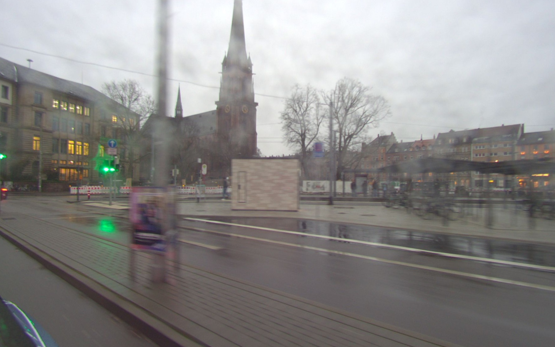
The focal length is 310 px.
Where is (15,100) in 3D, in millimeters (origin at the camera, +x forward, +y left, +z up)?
(57802, 48476, 13088)

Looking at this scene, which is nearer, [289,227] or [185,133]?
[289,227]

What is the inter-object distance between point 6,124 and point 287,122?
5179 cm

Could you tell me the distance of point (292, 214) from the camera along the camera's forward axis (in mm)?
16474

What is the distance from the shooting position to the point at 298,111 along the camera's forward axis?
5906cm

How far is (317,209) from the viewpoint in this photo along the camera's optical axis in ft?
62.0

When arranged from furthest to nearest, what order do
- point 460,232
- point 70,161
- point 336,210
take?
point 70,161 → point 336,210 → point 460,232

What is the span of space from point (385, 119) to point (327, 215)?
1751 inches

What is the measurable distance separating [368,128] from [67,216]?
156 ft

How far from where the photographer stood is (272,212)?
16798 millimetres

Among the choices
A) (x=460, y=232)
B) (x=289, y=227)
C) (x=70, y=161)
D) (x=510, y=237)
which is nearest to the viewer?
(x=510, y=237)

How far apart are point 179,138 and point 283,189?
2411 inches

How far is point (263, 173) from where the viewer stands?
55.6ft

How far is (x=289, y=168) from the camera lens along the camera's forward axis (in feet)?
55.2

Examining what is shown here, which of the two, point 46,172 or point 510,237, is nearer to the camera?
point 510,237

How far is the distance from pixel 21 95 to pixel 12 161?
46.6 feet

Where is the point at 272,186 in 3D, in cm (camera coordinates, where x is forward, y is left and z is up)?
(1688, 26, -72)

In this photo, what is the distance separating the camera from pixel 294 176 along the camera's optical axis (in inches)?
660

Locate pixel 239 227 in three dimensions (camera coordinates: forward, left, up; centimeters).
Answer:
(1693, 206, -287)

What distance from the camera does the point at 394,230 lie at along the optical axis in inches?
411

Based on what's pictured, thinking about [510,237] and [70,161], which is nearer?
[510,237]

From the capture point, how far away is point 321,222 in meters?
12.5

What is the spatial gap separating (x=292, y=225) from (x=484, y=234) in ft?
30.1
